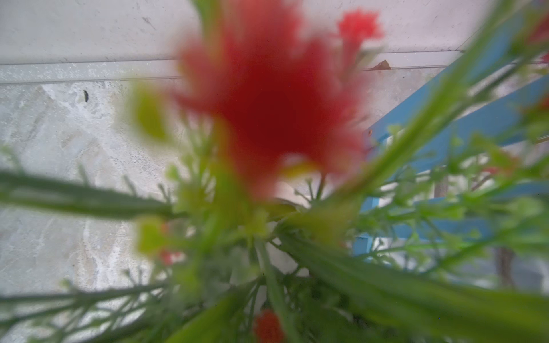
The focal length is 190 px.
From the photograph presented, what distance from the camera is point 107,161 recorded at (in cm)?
16.3

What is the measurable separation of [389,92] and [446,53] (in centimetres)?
10.4

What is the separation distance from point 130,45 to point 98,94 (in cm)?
5.8

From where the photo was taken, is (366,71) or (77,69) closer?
(77,69)

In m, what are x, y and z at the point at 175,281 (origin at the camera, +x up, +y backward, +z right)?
(-0.040, -0.078, -0.038)

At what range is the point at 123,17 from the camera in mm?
169

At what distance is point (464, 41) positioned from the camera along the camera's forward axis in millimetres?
231

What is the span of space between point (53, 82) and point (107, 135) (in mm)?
73

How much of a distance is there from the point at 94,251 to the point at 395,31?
13.77 inches

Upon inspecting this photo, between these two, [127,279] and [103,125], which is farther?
[103,125]

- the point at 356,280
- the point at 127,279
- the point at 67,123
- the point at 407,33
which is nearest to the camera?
the point at 356,280

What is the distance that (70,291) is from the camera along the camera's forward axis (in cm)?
14.1

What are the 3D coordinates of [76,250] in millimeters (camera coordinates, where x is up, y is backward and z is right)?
(-53, -146, -147)

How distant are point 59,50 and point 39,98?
5.1 cm

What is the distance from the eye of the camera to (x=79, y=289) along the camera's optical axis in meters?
0.141

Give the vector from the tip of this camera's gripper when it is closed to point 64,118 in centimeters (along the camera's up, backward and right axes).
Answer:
(9.9, -7.2, -17.8)

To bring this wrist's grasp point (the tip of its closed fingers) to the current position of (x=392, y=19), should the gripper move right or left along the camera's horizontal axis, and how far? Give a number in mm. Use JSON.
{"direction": "right", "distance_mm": 130}

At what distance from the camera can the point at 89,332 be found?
5.47 inches

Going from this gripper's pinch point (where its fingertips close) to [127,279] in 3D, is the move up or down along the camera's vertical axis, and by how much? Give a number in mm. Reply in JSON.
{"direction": "down", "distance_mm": 23}

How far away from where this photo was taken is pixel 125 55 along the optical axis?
197mm

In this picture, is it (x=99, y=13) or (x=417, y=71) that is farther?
(x=417, y=71)

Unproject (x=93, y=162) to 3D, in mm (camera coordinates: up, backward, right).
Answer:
(12, -162, -148)

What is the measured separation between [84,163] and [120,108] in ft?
0.175

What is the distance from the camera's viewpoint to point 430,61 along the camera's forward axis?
235 millimetres

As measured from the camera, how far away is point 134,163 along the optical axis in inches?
6.52

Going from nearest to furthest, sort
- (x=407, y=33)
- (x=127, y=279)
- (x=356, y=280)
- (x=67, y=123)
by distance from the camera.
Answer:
1. (x=356, y=280)
2. (x=127, y=279)
3. (x=67, y=123)
4. (x=407, y=33)

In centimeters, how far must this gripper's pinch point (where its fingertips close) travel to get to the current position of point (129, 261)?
12.1
